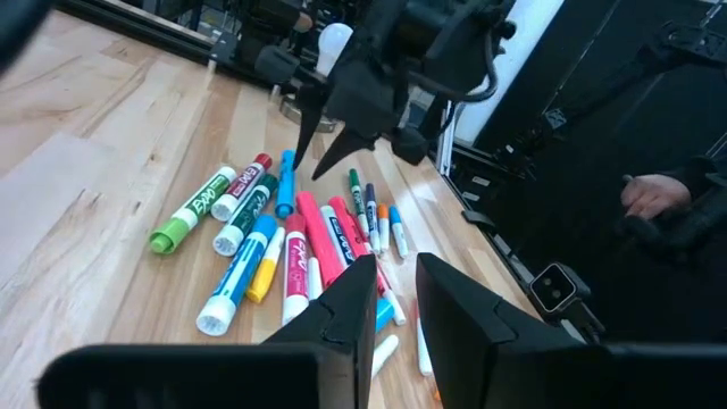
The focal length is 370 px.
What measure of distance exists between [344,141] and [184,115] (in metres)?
0.20

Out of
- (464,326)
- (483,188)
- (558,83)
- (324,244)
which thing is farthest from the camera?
(558,83)

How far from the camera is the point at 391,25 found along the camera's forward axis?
30.3cm

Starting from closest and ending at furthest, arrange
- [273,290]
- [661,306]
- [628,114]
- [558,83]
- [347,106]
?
[273,290] → [347,106] → [661,306] → [628,114] → [558,83]

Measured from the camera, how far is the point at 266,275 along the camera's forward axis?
0.867ft

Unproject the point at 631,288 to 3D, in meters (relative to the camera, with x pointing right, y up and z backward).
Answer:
(1.337, -0.404, -1.835)

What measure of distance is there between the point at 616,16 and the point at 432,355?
9.401 feet

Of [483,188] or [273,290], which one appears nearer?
[273,290]

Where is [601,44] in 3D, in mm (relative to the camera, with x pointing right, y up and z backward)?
(1461, 1011, -2256)

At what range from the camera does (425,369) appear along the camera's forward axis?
265mm

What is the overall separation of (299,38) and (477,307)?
625mm

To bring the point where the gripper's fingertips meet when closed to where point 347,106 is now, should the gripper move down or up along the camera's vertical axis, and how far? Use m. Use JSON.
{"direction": "up", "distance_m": 0.102}

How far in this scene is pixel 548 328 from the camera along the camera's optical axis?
0.06 m

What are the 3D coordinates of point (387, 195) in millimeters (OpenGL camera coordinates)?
(30, 16, -496)

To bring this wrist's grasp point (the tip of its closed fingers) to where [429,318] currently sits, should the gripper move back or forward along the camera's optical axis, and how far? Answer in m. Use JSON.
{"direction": "back", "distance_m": 0.018}

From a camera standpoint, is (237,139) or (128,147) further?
(237,139)

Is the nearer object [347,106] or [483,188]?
[347,106]

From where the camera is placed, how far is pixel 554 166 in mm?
2385

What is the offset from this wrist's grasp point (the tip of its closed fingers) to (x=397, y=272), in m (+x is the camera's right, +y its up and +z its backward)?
(0.020, -0.044, -0.250)

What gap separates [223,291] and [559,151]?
2.56m

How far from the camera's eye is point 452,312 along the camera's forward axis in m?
0.08

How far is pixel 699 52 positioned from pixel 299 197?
68.3 cm

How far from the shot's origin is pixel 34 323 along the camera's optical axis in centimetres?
18.4

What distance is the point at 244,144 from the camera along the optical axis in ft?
1.43

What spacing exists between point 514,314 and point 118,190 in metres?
0.31

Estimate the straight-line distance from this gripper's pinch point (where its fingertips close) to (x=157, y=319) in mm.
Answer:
175

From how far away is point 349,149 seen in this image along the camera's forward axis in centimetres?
37.7
